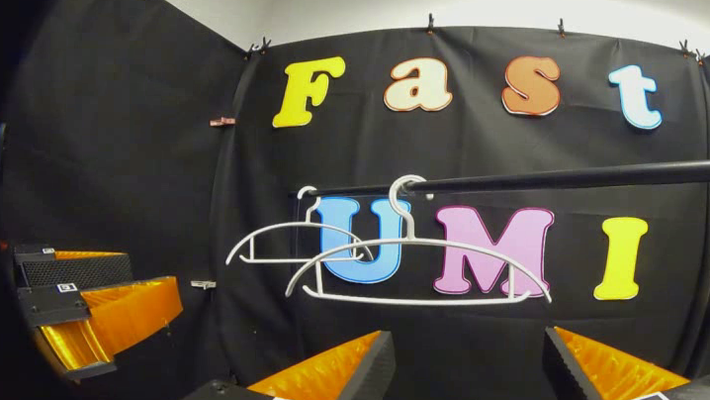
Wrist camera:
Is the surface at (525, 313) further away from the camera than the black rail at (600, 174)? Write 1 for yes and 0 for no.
1

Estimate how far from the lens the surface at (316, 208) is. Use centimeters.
104.9

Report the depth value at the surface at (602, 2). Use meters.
0.880

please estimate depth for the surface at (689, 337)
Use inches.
19.4

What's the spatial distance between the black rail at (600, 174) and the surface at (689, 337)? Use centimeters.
107.0

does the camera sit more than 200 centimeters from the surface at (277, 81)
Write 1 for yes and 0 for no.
0

